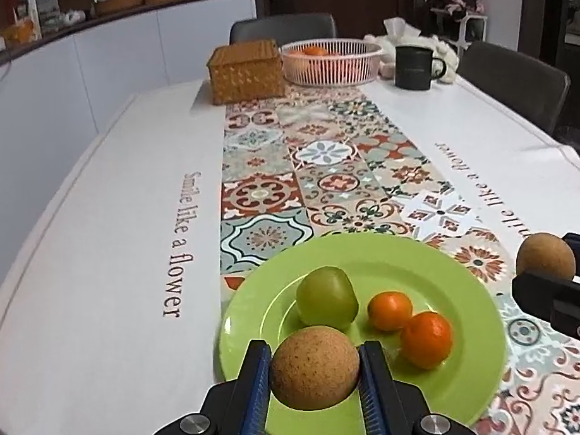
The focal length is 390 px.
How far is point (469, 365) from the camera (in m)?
0.259
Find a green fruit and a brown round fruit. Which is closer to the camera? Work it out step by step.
Green fruit: pixel (326, 297), depth ≈ 27.8 cm
Brown round fruit: pixel (314, 367), depth ≈ 10.6 cm
Depths: 10.6 < 27.8
Closer to the camera: brown round fruit
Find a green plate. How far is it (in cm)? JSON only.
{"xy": [471, 303], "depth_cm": 30.0}
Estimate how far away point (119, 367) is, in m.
0.287
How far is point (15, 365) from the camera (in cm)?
28.1
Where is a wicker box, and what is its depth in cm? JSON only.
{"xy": [246, 78], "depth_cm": 74.7}
